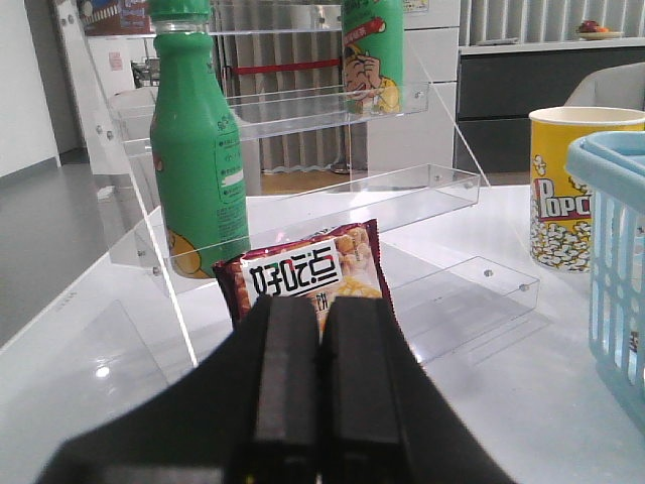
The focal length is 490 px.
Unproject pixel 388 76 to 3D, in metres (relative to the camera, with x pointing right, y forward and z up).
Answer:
(0.069, 0.524, 0.152)

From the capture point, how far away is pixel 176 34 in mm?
335

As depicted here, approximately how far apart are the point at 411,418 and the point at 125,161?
371mm

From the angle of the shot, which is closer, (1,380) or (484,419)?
(484,419)

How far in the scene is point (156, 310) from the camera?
552 millimetres

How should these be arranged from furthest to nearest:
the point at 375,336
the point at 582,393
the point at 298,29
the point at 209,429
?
the point at 298,29 → the point at 582,393 → the point at 375,336 → the point at 209,429

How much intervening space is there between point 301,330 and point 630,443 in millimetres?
346

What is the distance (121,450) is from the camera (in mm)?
61

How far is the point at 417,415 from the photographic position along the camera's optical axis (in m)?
0.076

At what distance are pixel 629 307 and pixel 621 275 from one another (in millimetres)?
22

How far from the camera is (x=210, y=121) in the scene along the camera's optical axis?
353 mm

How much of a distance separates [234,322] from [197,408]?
0.292 meters

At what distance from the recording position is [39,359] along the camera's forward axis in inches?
18.52

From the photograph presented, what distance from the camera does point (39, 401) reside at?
412 millimetres

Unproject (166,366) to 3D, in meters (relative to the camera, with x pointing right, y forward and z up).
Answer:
(-0.142, 0.451, -0.133)

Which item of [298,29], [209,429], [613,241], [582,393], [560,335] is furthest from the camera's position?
[298,29]

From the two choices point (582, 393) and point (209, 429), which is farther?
point (582, 393)

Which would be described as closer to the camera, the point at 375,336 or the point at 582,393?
the point at 375,336

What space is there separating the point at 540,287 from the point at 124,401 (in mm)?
438

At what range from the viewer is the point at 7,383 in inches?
17.22

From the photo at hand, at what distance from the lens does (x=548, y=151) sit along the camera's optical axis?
55.2cm

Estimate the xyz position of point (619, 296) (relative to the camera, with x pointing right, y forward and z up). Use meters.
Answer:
(0.212, 0.357, -0.055)

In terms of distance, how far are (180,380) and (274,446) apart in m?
0.019
